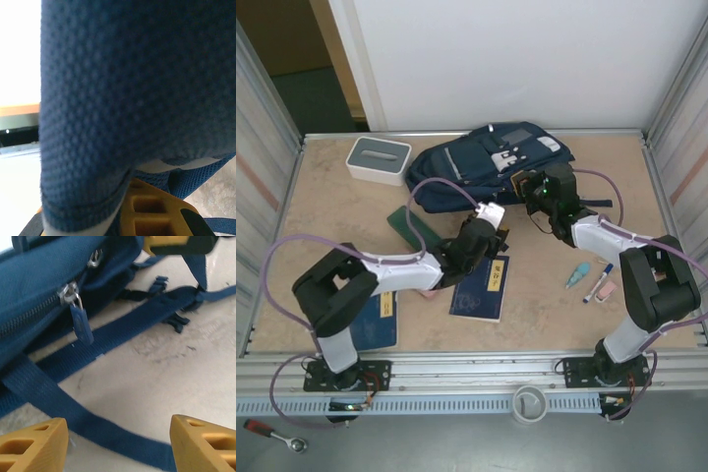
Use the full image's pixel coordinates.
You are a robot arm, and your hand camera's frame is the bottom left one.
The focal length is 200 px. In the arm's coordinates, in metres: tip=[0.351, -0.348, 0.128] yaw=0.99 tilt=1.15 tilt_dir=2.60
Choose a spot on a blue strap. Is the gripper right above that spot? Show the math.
Blue strap: at (108, 432)
Going straight down, the gripper lands at: (129, 469)
Error right in the image ≈ -0.018 m
Error up in the image ≈ 0.029 m
Image right, in the arm's axes = (cos(yaw), sin(yaw)) = (cos(0.99), sin(0.99)) = (0.549, 0.836)
Image up, in the arm's axes = (-sin(yaw), cos(yaw)) = (-0.836, 0.549)
Move = error right × image right + error up × image up = -0.018 × (0.549, 0.836) + 0.029 × (-0.836, 0.549) = (-0.034, 0.001) m
New position = tip + move = (0.351, -0.348) + (-0.034, 0.001) = (0.317, -0.347) m
Length of the move = √((-0.034)² + 0.001²) = 0.034 m
Lined up (within 0.02 m)? 0.034 ≥ 0.02, so no
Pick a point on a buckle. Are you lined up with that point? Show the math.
Buckle: at (177, 320)
Going straight down, the gripper lands at: (129, 469)
Error right in the image ≈ 0.074 m
Error up in the image ≈ 0.179 m
Image right, in the arm's axes = (cos(yaw), sin(yaw)) = (cos(0.99), sin(0.99)) = (0.549, 0.836)
Image up, in the arm's axes = (-sin(yaw), cos(yaw)) = (-0.836, 0.549)
Move = error right × image right + error up × image up = 0.074 × (0.549, 0.836) + 0.179 × (-0.836, 0.549) = (-0.109, 0.160) m
New position = tip + move = (0.351, -0.348) + (-0.109, 0.160) = (0.242, -0.188) m
Length of the move = √((-0.109)² + 0.160²) = 0.194 m
Lined up (within 0.02 m)? 0.194 ≥ 0.02, so no
